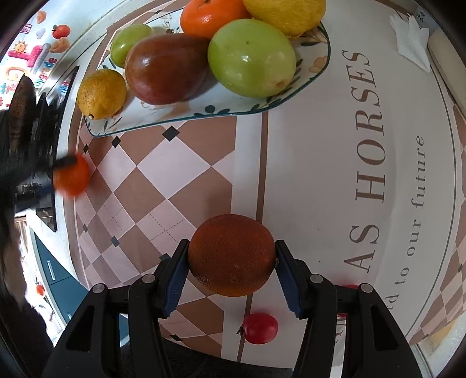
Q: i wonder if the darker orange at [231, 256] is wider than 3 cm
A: Yes.
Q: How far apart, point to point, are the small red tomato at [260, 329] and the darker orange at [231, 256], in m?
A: ~0.087 m.
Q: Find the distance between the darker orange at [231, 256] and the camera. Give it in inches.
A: ~3.4 in.
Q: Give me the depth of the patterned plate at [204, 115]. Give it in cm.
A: ~10.8 cm.
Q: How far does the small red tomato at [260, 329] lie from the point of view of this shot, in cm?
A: ~11.7 cm.
